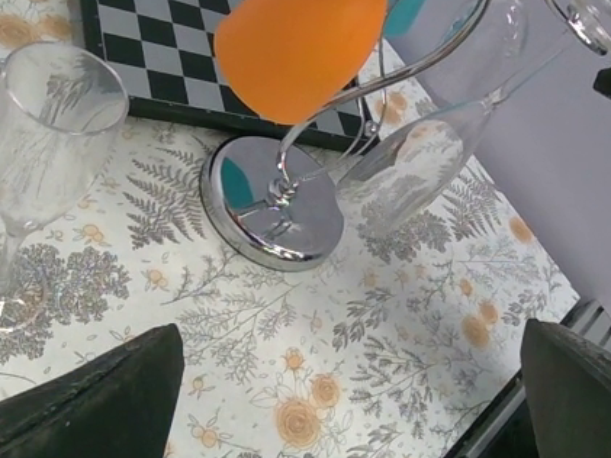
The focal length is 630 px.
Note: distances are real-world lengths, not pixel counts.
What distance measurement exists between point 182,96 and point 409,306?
303mm

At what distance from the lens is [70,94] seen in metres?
0.308

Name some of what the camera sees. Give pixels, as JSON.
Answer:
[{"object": "wine glass rack", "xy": [275, 207]}]

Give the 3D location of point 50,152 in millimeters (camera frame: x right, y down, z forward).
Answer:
(-115, -34, 296)

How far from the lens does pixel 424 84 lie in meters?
0.882

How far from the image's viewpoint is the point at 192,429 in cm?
45.6

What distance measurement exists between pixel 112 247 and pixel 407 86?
505mm

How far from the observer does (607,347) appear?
0.786 metres

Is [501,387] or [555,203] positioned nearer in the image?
[501,387]

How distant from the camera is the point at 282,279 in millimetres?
571

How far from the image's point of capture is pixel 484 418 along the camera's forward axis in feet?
1.994

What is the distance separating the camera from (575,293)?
0.813m

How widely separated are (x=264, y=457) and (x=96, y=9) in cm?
42.7

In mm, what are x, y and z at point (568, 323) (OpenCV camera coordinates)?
(340, 123, 772)

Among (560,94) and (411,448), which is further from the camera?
(560,94)

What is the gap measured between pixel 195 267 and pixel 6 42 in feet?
0.818

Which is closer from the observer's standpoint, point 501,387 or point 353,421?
point 353,421

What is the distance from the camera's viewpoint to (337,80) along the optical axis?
38.6 cm
